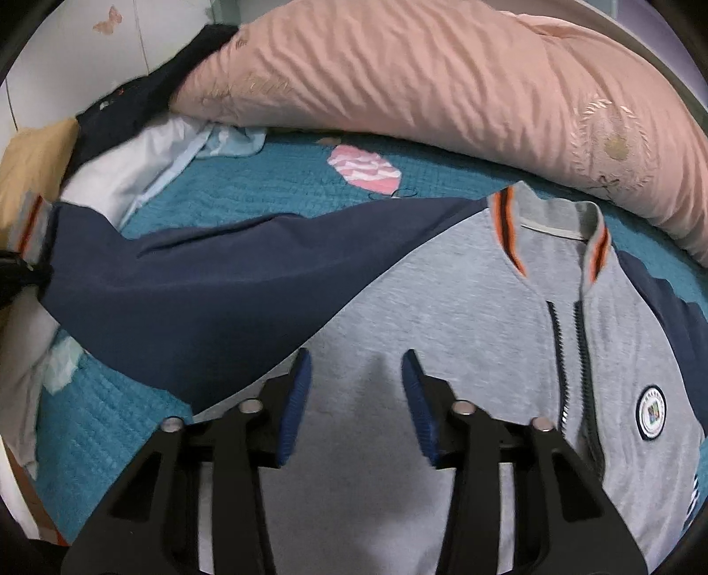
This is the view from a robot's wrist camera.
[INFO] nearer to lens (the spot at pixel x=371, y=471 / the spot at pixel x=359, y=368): The spot at pixel x=371, y=471
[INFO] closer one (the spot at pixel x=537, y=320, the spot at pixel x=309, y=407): The spot at pixel x=309, y=407
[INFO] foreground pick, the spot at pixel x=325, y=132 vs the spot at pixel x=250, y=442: The spot at pixel x=250, y=442
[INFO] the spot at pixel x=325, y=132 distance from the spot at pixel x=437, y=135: 6.5 inches
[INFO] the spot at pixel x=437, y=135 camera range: 10.0 inches
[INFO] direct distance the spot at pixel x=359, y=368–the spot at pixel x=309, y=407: 1.5 inches
